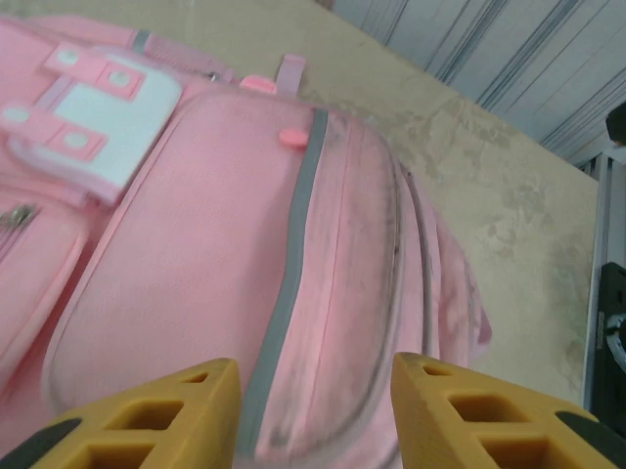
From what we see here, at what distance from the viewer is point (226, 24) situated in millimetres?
460

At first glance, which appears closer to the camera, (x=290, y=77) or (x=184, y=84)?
(x=184, y=84)

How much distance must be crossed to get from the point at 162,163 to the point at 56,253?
0.07 meters

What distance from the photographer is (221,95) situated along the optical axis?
10.54 inches

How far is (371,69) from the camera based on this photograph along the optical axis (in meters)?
0.50

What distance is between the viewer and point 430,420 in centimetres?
6.5

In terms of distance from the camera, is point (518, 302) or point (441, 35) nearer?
point (518, 302)

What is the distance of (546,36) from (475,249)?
327 mm

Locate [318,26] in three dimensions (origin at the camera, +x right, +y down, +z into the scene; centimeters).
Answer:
(1.2, -28.2, 51.6)

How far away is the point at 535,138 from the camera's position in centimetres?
59.0

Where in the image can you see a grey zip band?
(289, 264)

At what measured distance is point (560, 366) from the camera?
0.34m

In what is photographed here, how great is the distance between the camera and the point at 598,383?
0.34 meters

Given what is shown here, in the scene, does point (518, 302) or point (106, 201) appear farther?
point (518, 302)

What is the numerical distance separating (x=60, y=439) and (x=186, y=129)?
8.41 inches

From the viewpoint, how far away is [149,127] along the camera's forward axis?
0.788 feet

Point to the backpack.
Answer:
(197, 274)

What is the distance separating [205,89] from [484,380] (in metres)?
0.26

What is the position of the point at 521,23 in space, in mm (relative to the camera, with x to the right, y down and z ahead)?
(279, -277, 499)
